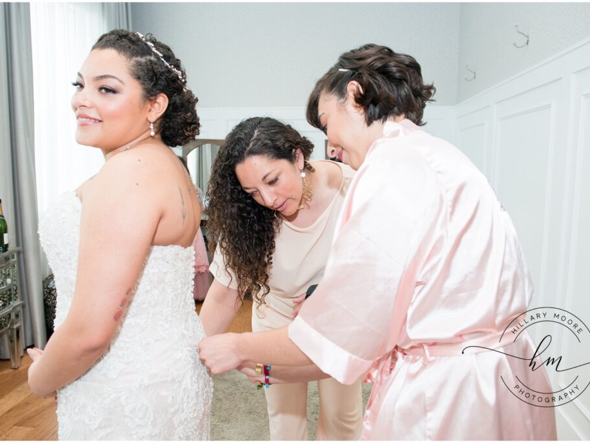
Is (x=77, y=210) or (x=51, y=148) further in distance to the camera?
(x=51, y=148)

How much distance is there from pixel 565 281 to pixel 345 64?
6.15ft

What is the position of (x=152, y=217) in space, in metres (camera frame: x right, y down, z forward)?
(-0.28, -0.01, 0.93)

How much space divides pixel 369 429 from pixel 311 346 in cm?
24

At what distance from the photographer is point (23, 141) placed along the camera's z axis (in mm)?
3484

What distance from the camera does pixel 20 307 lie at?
331 centimetres

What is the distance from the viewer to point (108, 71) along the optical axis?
101 centimetres

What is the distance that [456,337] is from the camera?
92 cm

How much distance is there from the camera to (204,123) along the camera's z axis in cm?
549

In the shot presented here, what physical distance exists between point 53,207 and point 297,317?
22.2 inches

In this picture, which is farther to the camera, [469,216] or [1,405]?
[1,405]

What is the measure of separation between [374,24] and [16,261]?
13.1 ft

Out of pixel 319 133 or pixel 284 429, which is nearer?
pixel 284 429

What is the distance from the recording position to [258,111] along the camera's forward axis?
538 centimetres

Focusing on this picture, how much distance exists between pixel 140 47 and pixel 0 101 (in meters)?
2.83

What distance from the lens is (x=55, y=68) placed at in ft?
13.4

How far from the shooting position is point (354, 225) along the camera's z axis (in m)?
0.88

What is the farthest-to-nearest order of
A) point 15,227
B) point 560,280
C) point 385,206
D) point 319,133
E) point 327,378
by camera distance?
1. point 319,133
2. point 15,227
3. point 560,280
4. point 327,378
5. point 385,206

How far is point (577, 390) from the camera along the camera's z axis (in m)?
2.25

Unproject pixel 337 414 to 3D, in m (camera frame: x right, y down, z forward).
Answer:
(0.16, 0.71, 1.77)

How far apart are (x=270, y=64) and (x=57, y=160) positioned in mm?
2413

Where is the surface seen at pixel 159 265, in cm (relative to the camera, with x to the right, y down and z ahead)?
(-29, 9, 103)

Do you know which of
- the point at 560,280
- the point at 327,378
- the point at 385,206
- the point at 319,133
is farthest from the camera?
the point at 319,133
